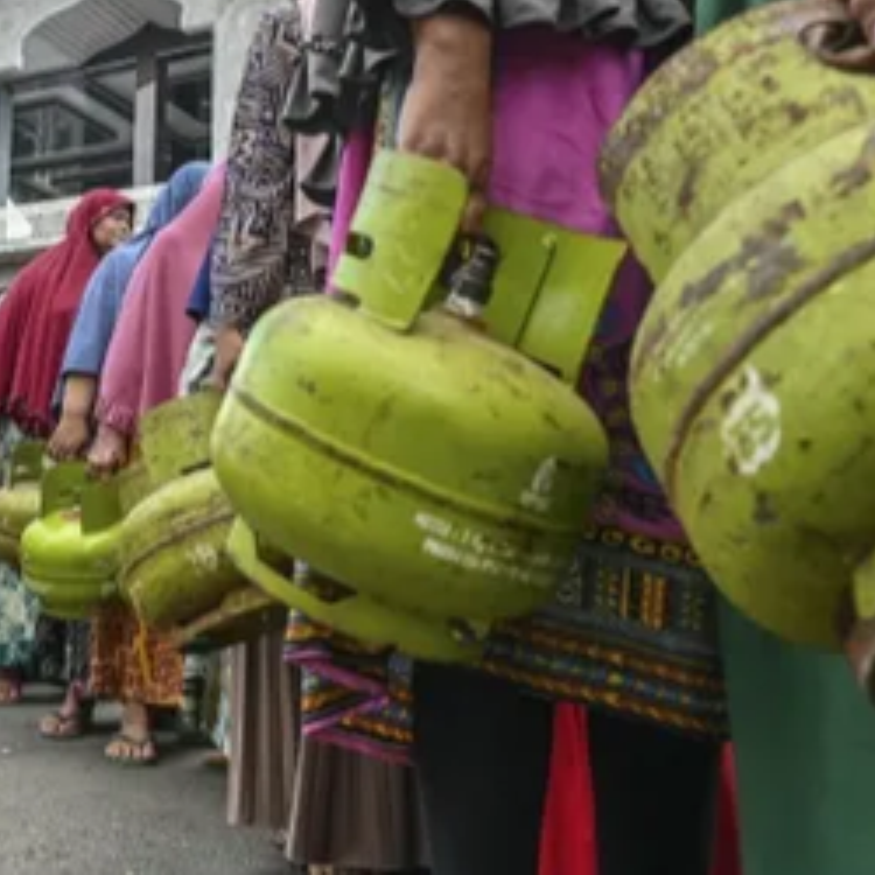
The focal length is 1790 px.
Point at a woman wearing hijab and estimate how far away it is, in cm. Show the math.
Pixel: (78, 390)
Opposite edges: (113, 754), (176, 173)
Size in the image = √((176 − 113)² + (754 − 173)²) = 584 px
Physical size ≈ 142.8 cm
Distance = focal length × physical size / size in the image = 1790 × 142.8 / 584 = 437.7 cm
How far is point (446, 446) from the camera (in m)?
2.132
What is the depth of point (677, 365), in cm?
198.0
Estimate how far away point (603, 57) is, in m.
2.390
